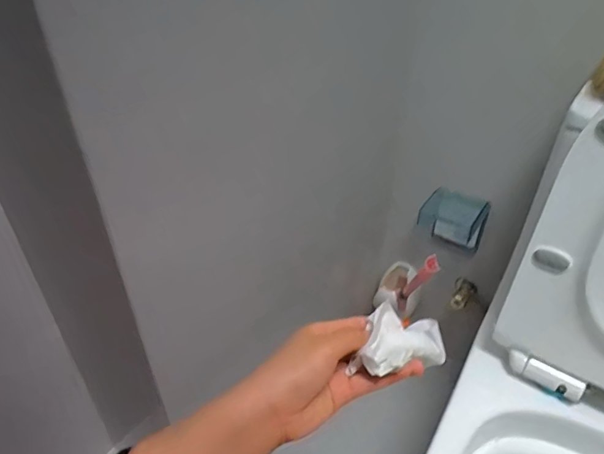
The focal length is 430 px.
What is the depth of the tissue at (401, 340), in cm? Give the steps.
Edge pixels: (351, 359), (446, 358)
Real span ~ 7.9 cm
Apparent span = sqrt((446 - 351)**2 + (359 - 358)**2) = 95 px
Distance from the camera = focal length * real span / apparent span = 430 * 7.9 / 95 = 35.8 cm
